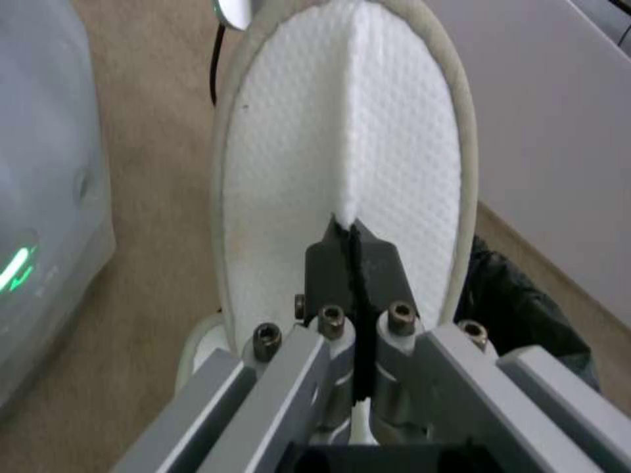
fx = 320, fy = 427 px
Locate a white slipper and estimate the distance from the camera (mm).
(342,152), 126 mm

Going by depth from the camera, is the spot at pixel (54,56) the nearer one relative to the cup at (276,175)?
This photo doesn't show any cup.

